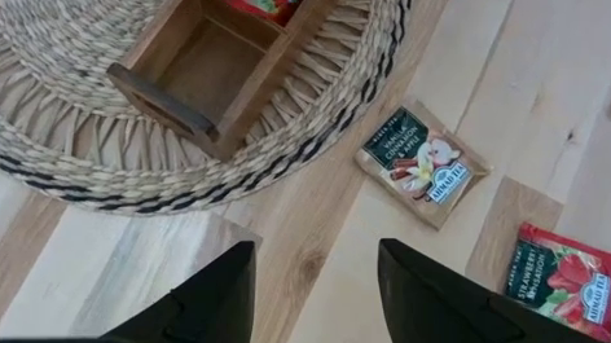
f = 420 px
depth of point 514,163 That's 30.7 cm.
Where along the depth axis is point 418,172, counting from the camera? I'd say 29.3 cm.
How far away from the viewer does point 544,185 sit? I'd say 30.5 cm.
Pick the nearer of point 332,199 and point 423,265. Looks like point 423,265.
